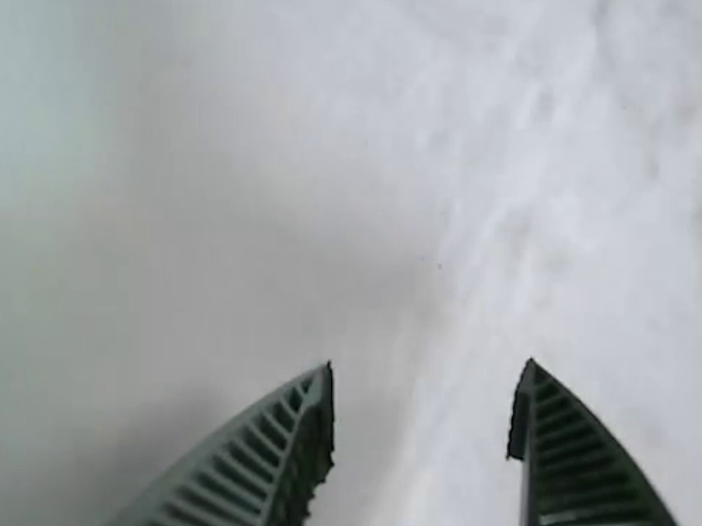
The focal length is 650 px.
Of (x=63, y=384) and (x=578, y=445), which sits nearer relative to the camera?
(x=578, y=445)

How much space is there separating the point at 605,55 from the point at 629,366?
74 mm

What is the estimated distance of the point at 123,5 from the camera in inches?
6.97

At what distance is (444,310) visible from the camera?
0.515 feet

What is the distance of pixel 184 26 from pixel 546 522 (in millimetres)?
148

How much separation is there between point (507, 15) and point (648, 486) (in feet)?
0.38

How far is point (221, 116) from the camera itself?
0.559 ft

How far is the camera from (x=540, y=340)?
0.500 ft

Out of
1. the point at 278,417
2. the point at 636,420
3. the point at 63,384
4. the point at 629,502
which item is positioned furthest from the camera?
the point at 63,384

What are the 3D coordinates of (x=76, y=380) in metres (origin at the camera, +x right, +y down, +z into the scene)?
(-0.072, 0.031, 0.173)

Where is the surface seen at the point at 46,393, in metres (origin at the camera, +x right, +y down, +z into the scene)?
(-0.081, 0.035, 0.174)

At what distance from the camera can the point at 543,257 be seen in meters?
0.15

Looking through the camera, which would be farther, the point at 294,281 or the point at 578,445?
the point at 294,281

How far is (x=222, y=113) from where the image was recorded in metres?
0.17

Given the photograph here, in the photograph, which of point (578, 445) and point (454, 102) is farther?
point (454, 102)

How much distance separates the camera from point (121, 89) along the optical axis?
17.6cm

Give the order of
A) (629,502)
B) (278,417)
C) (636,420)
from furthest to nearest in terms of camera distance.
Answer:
(636,420) > (278,417) > (629,502)

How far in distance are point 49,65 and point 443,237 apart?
11.7cm

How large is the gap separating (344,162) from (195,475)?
0.298 ft

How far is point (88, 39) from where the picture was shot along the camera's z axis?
178mm

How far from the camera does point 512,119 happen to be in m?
0.16

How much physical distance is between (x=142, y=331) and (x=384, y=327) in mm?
64

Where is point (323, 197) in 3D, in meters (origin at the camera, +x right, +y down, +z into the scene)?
(-0.007, -0.017, 0.164)
